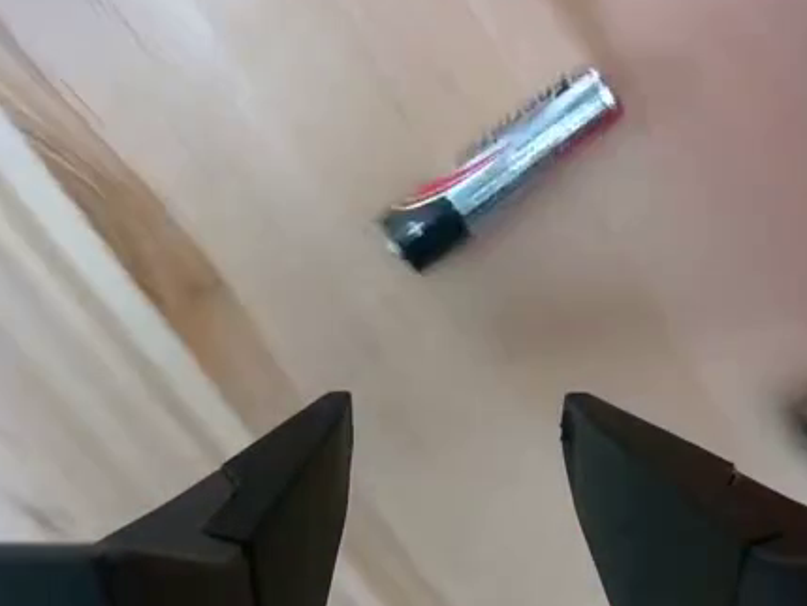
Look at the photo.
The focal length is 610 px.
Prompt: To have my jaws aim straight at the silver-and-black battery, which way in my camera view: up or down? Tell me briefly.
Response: Direction: up.

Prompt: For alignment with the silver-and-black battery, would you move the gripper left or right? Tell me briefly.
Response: From what I can see, right.

